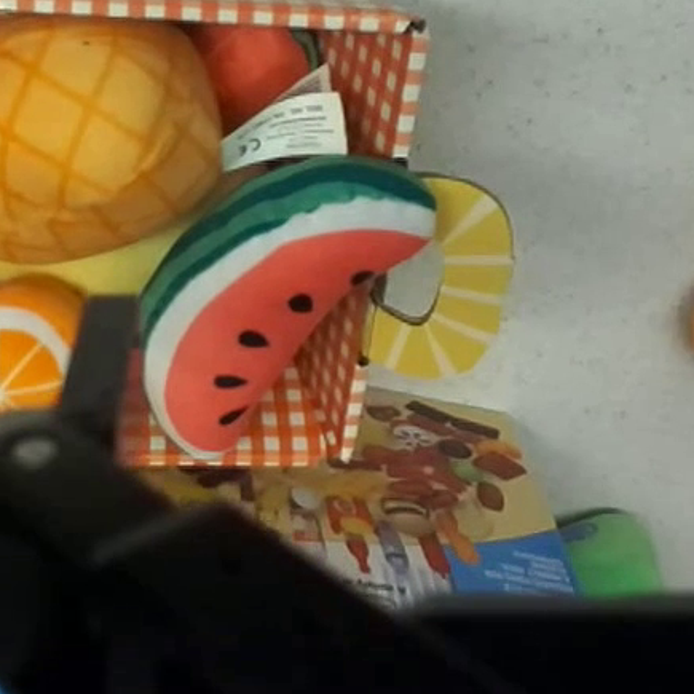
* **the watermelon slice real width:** 4.9 centimetres
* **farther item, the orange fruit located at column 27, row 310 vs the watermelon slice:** the orange fruit
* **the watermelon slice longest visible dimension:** 11.0 centimetres
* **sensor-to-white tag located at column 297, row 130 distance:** 37.4 centimetres
